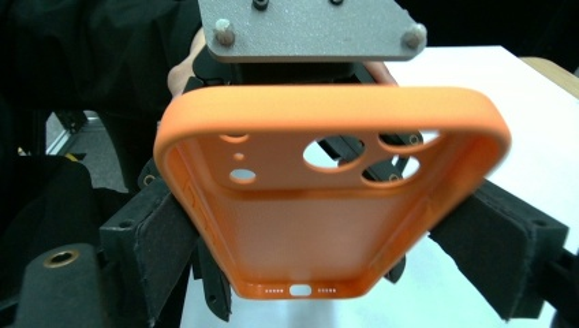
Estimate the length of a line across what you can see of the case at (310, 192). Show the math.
Actual span ≈ 7.0 cm
Edges: (172, 192), (471, 192)
Span in pixels = 471 - 172 = 299 px
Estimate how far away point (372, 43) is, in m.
0.08
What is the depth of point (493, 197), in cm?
7.2
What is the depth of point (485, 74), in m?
0.47
